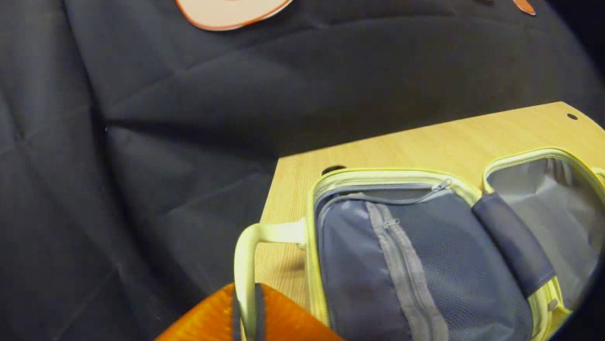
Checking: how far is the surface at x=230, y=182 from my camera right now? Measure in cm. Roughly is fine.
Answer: 67 centimeters from the camera.
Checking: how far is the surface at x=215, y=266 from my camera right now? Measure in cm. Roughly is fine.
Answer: 69 centimeters from the camera.
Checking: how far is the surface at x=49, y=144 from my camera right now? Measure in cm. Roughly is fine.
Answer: 32 centimeters from the camera.
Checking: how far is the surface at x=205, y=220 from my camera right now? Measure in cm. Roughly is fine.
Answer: 67 centimeters from the camera.
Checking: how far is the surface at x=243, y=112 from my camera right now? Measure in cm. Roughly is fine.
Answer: 57 centimeters from the camera.
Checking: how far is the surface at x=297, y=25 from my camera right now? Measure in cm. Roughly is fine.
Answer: 46 centimeters from the camera.
